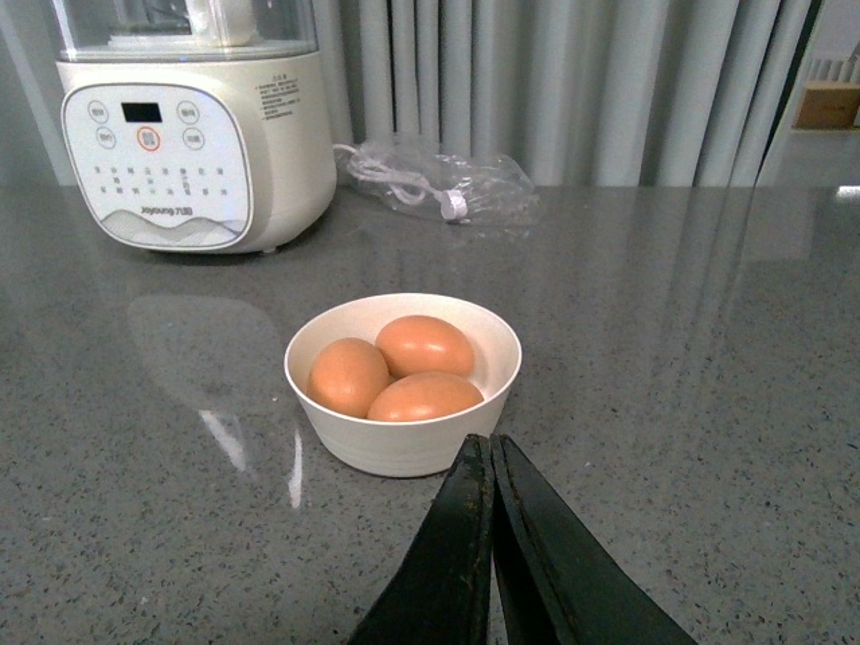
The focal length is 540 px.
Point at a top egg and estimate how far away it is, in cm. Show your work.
Pixel: (417, 343)
Edges: (376, 346), (470, 346)
Size in pixels = 470 - 376 = 94 px
Real size: about 5.2 cm
Distance = focal length * real size / size in pixels = 540 * 5.2 / 94 = 29.9 cm
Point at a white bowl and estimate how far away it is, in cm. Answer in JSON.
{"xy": [413, 449], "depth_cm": 23.3}
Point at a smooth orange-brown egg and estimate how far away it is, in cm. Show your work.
Pixel: (427, 395)
Edges: (375, 400), (478, 392)
Size in pixels = sqrt((478 - 375)^2 + (400 - 392)^2) = 103 px
Real size: about 4.9 cm
Distance = focal length * real size / size in pixels = 540 * 4.9 / 103 = 25.7 cm
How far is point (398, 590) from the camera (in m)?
0.063
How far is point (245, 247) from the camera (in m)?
0.469
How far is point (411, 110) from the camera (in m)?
0.658
